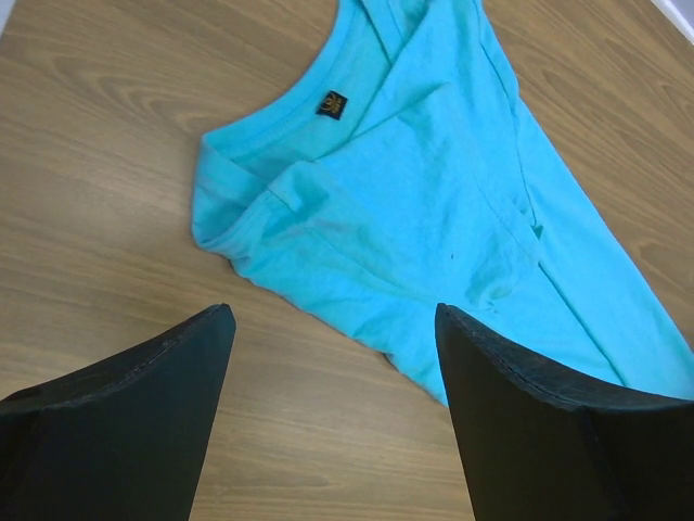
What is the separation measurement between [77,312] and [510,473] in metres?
0.25

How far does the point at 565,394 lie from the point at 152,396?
80 mm

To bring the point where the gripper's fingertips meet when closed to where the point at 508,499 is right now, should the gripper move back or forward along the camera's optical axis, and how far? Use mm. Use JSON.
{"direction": "back", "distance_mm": 66}

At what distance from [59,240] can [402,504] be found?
31.3 centimetres

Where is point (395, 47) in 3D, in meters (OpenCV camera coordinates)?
(0.033, -0.161, 0.310)

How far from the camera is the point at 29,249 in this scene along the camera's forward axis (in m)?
0.23

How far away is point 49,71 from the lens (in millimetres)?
230

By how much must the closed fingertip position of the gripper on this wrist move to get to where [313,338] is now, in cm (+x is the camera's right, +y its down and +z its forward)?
(-2.0, 3.5, 15.4)

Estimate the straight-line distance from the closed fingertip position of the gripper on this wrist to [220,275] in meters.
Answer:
0.15

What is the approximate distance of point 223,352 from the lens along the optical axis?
139mm

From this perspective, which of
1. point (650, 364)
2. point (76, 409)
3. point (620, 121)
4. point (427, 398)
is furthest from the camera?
point (650, 364)

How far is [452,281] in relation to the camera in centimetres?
33.2

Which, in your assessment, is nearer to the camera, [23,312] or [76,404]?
[76,404]

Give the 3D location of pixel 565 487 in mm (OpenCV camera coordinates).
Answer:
(33, 34, 64)

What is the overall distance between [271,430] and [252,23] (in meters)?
0.27

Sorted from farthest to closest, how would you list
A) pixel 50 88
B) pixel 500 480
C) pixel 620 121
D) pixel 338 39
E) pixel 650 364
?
pixel 650 364, pixel 620 121, pixel 338 39, pixel 50 88, pixel 500 480

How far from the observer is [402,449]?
1.116 ft

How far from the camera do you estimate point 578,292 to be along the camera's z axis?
404mm

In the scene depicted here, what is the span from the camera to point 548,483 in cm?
6.8

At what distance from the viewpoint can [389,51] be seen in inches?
12.12

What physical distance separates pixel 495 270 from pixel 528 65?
184 mm

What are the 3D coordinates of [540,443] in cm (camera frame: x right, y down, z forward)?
(3.1, 2.9, 6.9)

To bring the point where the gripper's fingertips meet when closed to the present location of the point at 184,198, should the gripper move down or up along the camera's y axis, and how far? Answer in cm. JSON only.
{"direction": "up", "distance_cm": 5.9}

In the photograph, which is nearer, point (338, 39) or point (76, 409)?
point (76, 409)

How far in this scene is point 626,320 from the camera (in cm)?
43.7

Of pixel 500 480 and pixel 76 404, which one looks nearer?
pixel 76 404

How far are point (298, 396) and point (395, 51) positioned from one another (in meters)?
0.26
